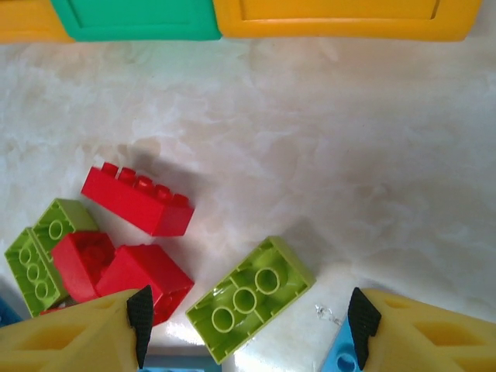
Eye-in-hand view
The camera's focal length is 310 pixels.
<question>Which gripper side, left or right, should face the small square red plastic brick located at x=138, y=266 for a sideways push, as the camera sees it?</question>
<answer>left</answer>
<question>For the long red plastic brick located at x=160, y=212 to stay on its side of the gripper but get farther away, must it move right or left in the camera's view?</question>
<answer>left</answer>
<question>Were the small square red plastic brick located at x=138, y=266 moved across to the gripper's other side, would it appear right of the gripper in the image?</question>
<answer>yes</answer>
